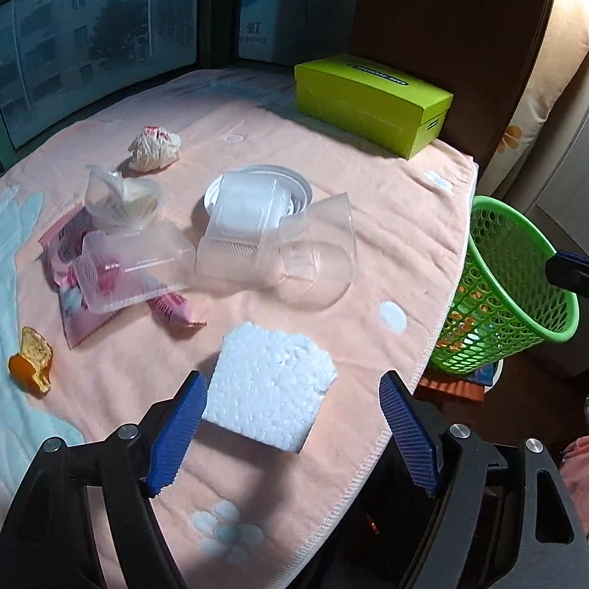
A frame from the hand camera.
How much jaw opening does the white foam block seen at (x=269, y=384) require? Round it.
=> 2 inches
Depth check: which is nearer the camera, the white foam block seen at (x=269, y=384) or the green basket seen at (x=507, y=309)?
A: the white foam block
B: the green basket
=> A: the white foam block
